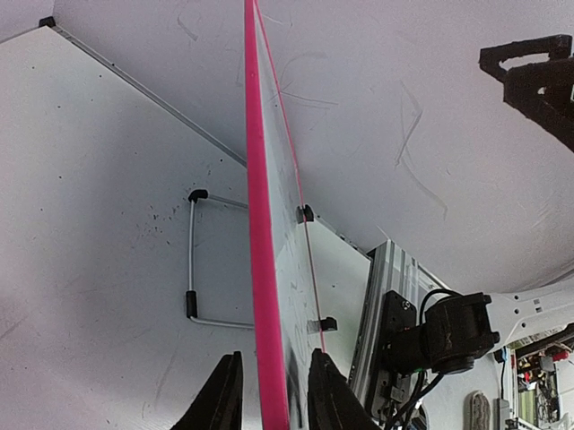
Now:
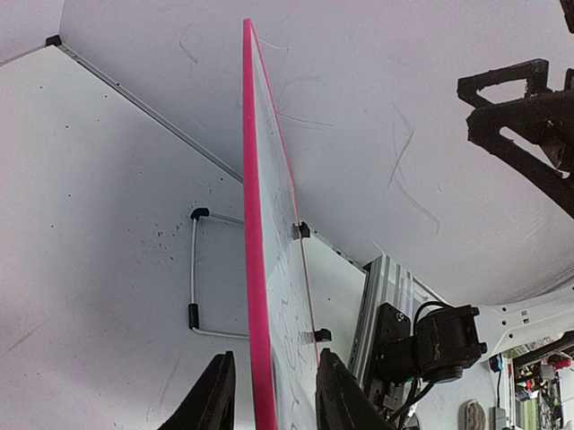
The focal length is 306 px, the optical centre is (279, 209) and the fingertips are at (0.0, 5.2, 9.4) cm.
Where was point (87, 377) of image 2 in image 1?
[78, 371]
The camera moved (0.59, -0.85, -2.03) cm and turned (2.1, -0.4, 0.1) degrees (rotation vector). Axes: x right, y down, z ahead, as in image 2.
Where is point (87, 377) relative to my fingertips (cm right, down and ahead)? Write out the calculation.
In image 1: (78, 371)
Lens distortion: too large to triangulate
Depth ≈ 21.1 cm
Right of the camera ≈ -17.5 cm
Down from the camera ≈ 15.3 cm
Offset = (right, down, depth) - fingertips = (-17.5, 15.3, 21.1) - (0.0, 5.2, 9.4) = (-17.5, 10.1, 11.7) cm
Between the fingers? no
